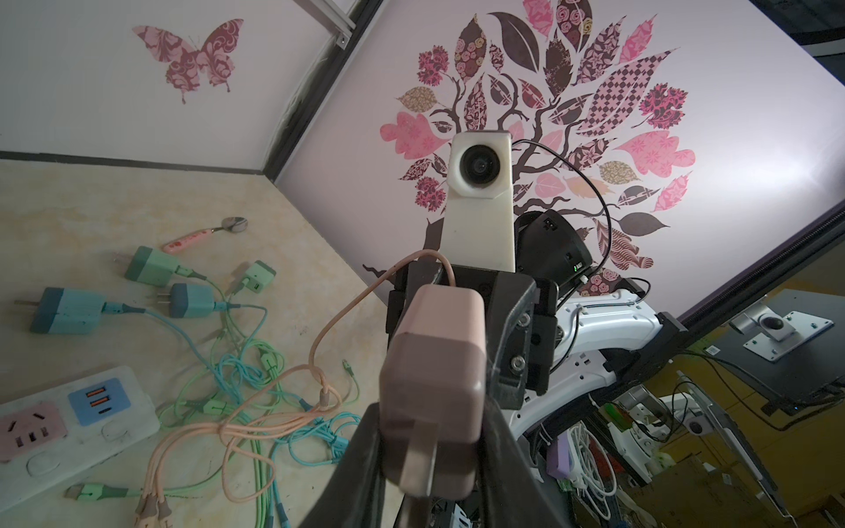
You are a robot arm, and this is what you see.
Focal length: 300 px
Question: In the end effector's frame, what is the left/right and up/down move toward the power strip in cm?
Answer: left: 30.9 centimetres, down: 15.5 centimetres

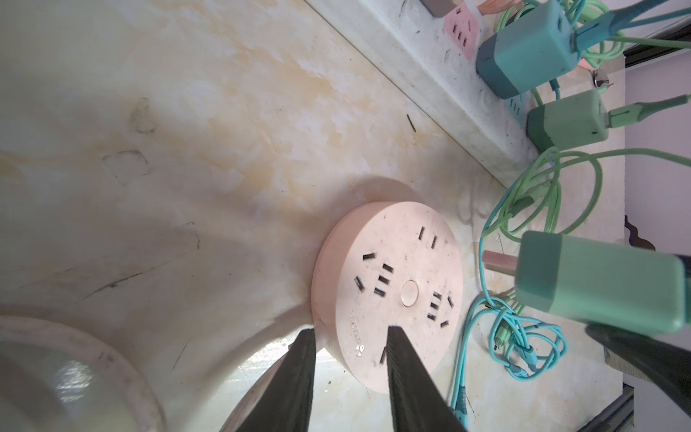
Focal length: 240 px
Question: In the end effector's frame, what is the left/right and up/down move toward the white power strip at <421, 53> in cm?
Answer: right: 4.4 centimetres, up: 10.0 centimetres

